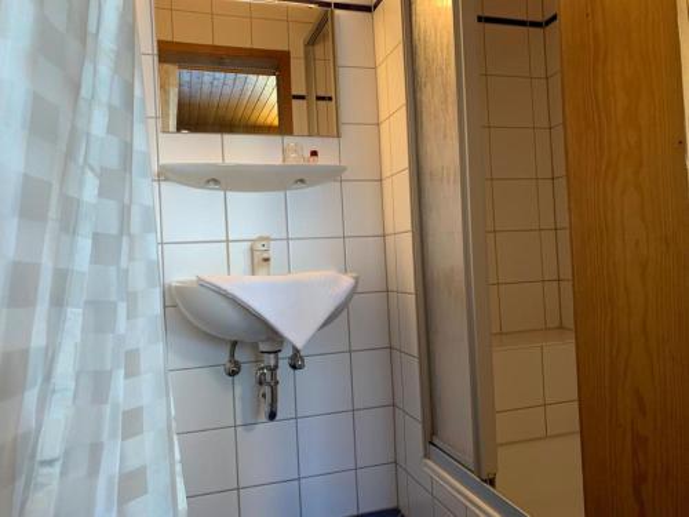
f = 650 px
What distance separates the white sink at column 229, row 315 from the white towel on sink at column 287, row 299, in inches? 6.6 in
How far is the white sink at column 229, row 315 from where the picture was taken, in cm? 177.1 cm
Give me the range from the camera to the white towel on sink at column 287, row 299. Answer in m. 1.742 m
